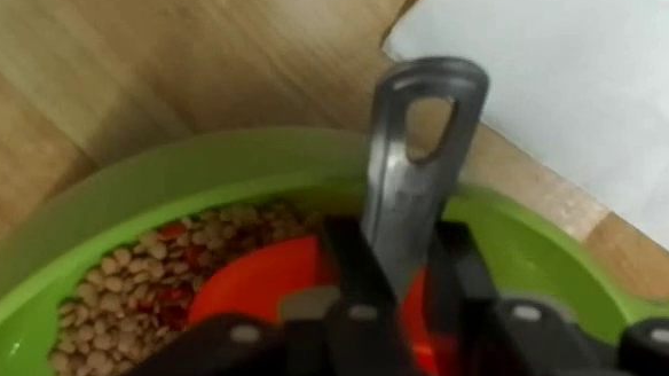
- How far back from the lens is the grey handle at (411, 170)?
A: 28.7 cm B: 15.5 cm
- B
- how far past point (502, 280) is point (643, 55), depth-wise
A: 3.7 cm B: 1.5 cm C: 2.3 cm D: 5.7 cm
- D
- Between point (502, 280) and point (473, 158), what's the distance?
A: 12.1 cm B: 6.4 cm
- B
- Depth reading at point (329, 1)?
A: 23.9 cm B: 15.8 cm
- A
